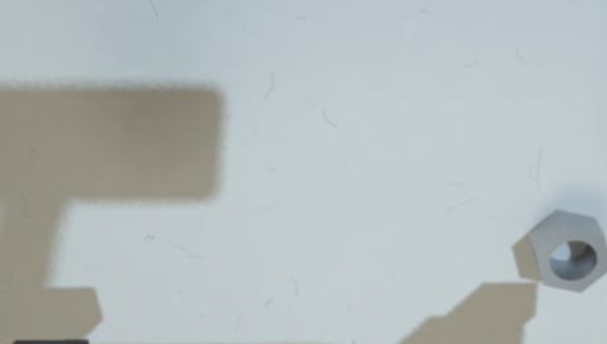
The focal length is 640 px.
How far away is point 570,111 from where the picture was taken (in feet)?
0.440

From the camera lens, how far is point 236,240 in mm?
161

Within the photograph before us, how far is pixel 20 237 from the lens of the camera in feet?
0.557

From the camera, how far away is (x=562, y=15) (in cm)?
12.6

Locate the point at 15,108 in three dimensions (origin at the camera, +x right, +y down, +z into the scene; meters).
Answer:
(-0.063, -0.014, 0.154)

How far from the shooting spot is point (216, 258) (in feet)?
0.539

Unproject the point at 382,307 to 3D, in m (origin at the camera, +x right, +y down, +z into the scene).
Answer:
(0.021, 0.034, 0.164)

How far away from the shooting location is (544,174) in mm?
142

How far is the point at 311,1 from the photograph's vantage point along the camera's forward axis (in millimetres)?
133

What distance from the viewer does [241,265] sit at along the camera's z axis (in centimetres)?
16.4
